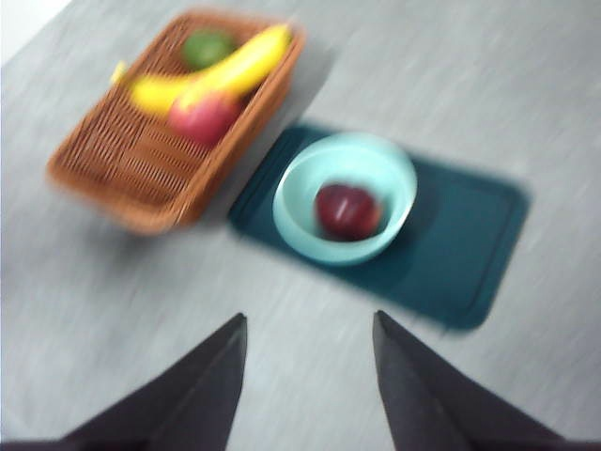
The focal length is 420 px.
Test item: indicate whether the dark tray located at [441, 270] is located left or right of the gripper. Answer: right
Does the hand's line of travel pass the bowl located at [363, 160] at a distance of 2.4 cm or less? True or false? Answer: false
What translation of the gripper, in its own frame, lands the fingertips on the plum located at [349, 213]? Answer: 3.5 cm right, 5.0 cm down, 23.4 cm forward
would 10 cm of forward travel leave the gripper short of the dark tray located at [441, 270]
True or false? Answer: true
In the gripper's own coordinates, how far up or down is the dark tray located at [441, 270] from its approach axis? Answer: 10.3 cm down
